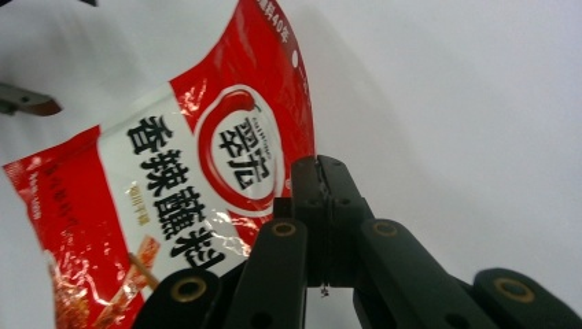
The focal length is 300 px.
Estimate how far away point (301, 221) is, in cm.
8.3
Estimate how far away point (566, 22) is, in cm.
17.0
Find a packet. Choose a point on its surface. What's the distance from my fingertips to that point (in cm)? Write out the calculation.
Where the fingertips would meet: at (314, 181), depth: about 11.2 cm
Packet: at (148, 195), depth: about 17.9 cm
Ahead = object depth - fingertip depth = 17.9 - 11.2 = 6.7 cm
Right of the fingertips: about -9.4 cm
Down from the fingertips: about 1.2 cm
Straight-line distance = sqrt(ahead^2 + right^2 + down^2) = sqrt(6.7^2 + (-9.4)^2 + 1.2^2) = 11.6 cm
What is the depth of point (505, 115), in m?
0.162
